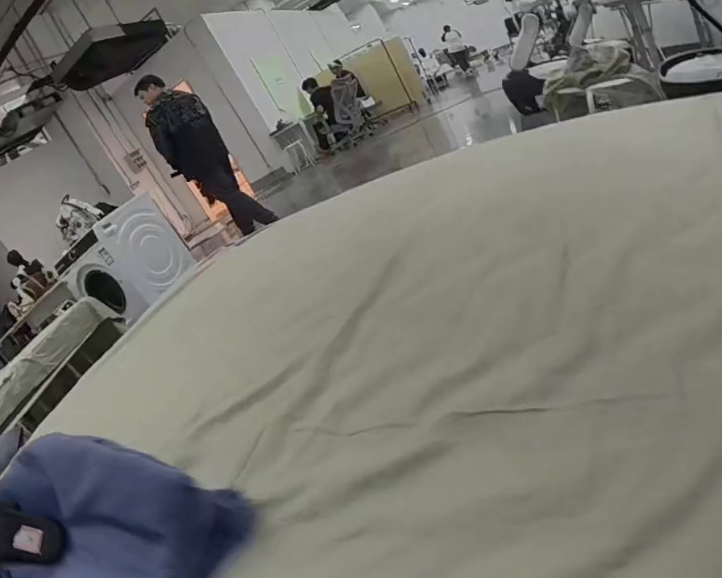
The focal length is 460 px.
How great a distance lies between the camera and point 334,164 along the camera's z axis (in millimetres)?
6071

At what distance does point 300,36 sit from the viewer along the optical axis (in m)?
7.808

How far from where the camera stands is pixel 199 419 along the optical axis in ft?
1.386

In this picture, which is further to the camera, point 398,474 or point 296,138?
point 296,138

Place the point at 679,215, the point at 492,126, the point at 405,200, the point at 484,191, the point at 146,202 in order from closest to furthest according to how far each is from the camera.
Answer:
the point at 679,215 → the point at 484,191 → the point at 405,200 → the point at 146,202 → the point at 492,126

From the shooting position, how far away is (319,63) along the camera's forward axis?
8038mm

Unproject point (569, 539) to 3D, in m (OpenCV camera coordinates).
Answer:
(0.089, 0.102, 0.158)

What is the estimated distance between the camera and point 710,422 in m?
0.170

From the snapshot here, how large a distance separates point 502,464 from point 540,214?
1.071 ft

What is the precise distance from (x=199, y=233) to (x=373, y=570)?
24.167 ft

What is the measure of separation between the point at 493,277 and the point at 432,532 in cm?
24.4

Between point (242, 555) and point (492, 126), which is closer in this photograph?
point (242, 555)

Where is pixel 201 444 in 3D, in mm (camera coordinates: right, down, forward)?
(-145, 132, 378)

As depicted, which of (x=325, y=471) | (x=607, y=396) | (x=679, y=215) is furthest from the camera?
(x=679, y=215)

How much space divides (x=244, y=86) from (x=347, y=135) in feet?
5.845

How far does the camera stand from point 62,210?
2.515m

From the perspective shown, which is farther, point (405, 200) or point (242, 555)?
point (405, 200)

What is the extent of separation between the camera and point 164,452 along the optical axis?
0.402 m

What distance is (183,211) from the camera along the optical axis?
25.477ft

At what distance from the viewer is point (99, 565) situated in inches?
8.94

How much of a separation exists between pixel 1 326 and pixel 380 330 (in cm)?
727.9

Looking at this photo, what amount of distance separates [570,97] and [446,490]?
1.412 metres

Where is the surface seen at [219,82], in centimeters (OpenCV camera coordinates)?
(-219.3, -333.4, 674.1)
